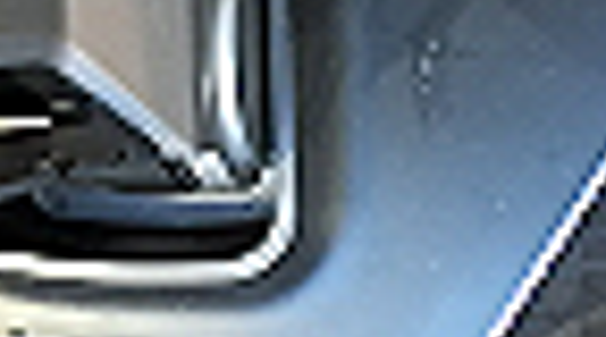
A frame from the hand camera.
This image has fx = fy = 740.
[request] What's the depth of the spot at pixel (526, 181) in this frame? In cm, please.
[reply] Roughly 37.2 centimetres from the viewpoint.
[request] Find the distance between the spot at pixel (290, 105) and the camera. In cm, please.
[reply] Maybe 36.6 centimetres.
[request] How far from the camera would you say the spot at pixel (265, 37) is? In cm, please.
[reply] Looks like 35.2 centimetres.
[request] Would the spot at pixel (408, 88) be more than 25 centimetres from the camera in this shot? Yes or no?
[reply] Yes
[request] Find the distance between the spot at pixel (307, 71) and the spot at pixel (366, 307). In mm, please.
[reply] Straight line: 127 millimetres.
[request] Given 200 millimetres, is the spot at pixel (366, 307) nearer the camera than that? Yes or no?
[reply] No
